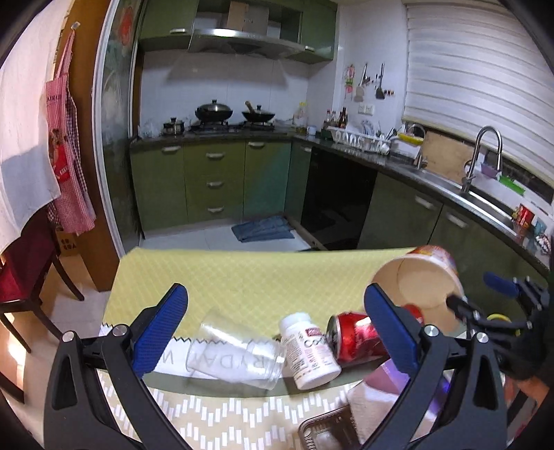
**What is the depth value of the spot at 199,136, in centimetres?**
133

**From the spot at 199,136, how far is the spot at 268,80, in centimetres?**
104

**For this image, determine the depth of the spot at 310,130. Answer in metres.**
1.92

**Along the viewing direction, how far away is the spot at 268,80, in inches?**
69

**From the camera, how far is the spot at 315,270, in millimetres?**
328

